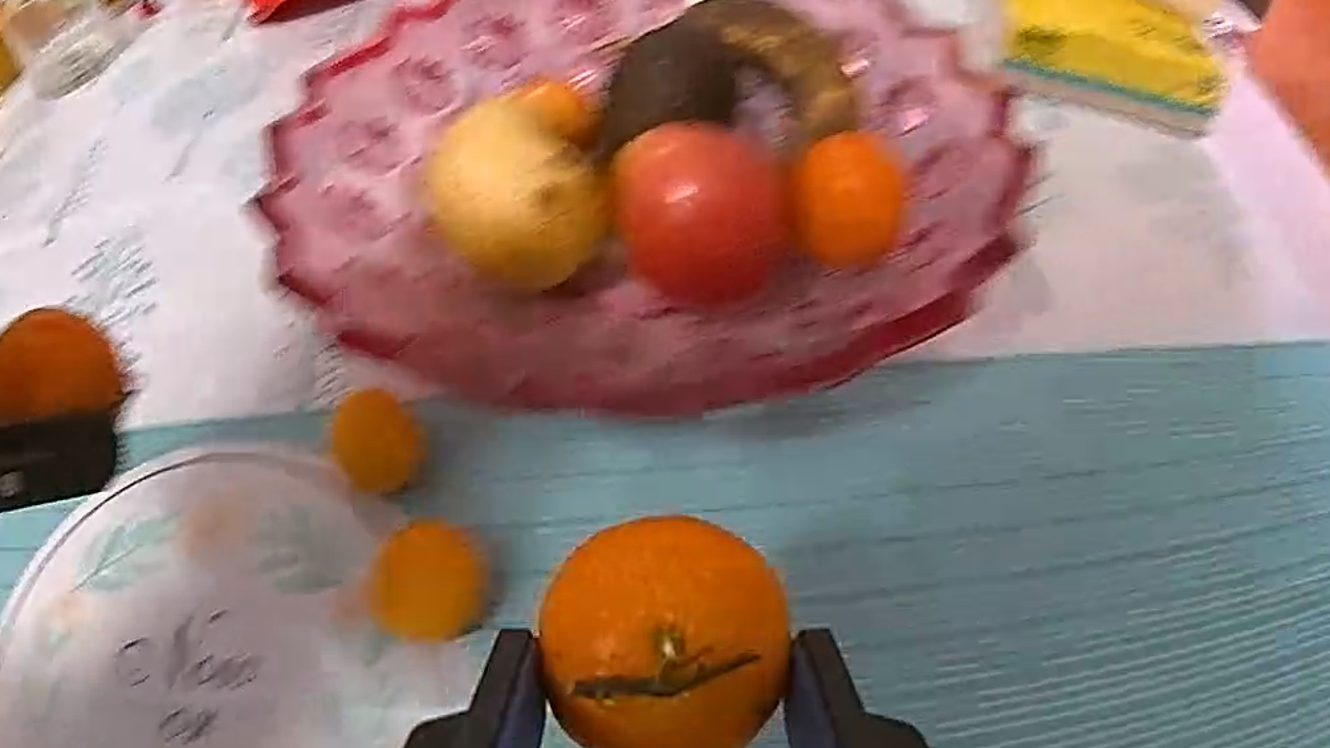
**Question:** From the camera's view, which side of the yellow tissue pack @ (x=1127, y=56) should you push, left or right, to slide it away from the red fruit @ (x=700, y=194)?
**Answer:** Left

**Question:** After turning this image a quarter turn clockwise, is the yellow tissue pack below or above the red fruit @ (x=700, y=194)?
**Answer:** Below

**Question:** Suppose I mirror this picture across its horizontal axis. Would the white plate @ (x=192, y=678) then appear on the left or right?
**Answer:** Left

